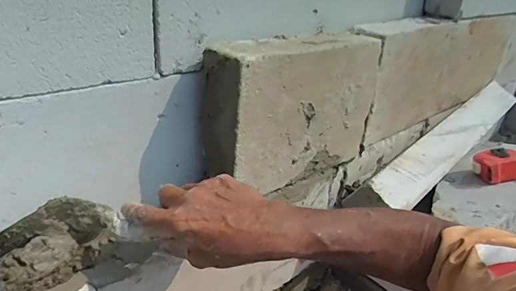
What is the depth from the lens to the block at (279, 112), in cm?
56.1
